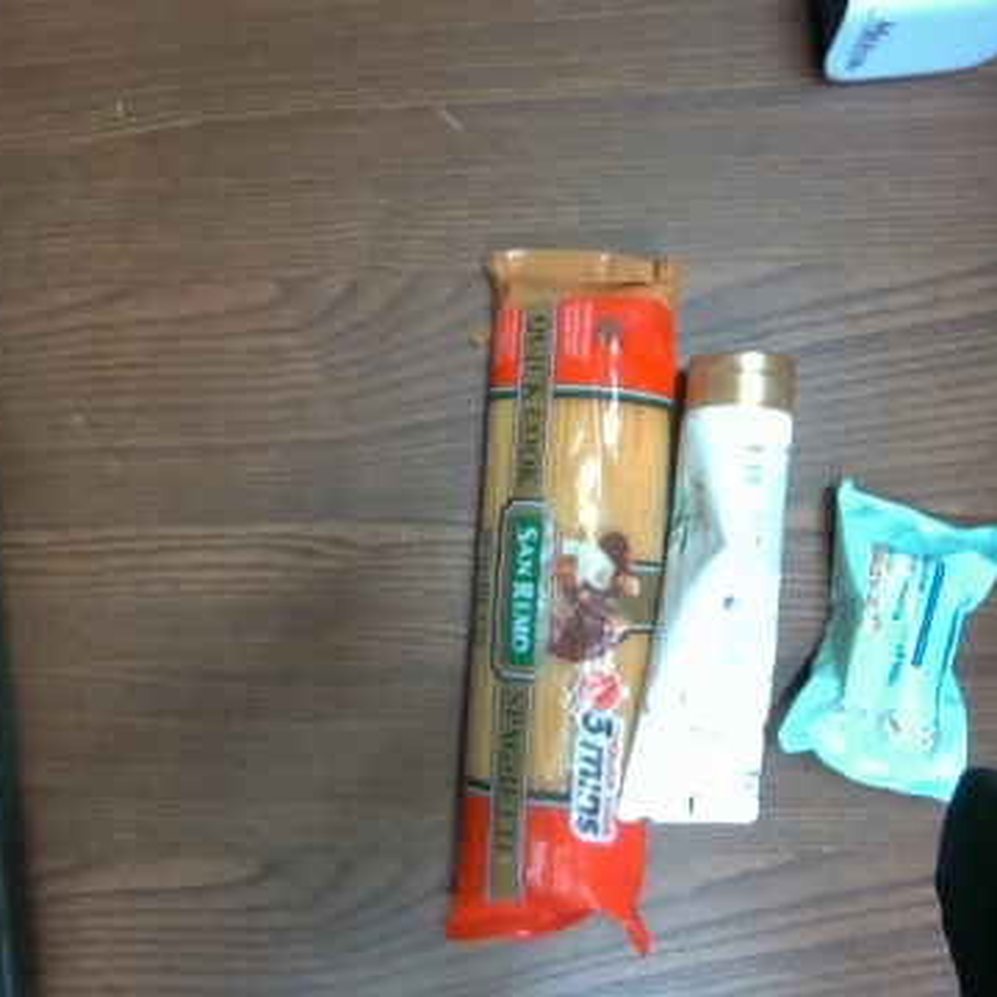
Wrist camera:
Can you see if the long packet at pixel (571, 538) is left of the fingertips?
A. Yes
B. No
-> B.
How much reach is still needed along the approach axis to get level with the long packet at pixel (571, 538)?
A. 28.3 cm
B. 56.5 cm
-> A.
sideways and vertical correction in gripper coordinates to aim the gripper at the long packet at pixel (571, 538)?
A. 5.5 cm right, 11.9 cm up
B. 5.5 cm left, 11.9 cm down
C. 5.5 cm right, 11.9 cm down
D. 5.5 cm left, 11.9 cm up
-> C.
